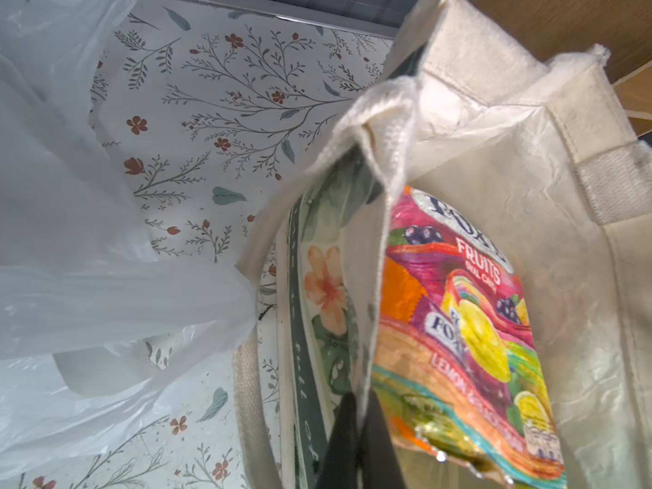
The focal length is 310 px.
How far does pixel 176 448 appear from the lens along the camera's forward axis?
0.265 metres

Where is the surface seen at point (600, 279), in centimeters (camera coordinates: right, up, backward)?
(16.8, -2.0, -17.3)

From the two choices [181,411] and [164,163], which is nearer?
[181,411]

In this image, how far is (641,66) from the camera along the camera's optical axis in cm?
25.1

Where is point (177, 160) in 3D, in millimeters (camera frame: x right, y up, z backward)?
(-142, 77, -313)

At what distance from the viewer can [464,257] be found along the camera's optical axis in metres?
0.158

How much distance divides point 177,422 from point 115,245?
14.7 centimetres

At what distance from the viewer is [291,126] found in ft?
1.203

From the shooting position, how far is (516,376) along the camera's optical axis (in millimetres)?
147

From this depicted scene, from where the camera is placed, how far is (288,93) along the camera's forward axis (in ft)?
1.229

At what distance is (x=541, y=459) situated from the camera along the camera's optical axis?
0.426 ft

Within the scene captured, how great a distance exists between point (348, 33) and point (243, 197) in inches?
11.18

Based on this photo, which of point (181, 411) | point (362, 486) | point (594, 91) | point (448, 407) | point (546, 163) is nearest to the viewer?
point (362, 486)

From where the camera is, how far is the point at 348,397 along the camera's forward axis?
9.1 centimetres

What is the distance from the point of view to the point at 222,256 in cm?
30.8

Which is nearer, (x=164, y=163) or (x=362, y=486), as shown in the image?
(x=362, y=486)

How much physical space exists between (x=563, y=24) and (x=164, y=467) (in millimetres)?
545

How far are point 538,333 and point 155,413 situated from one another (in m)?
0.282

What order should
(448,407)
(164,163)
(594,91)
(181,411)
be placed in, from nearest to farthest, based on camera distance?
(448,407) < (594,91) < (181,411) < (164,163)

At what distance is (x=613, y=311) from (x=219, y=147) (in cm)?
35.1

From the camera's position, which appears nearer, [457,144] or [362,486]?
[362,486]

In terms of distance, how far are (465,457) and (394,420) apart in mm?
32

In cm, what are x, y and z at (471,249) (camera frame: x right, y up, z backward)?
(8.2, -0.2, -16.5)
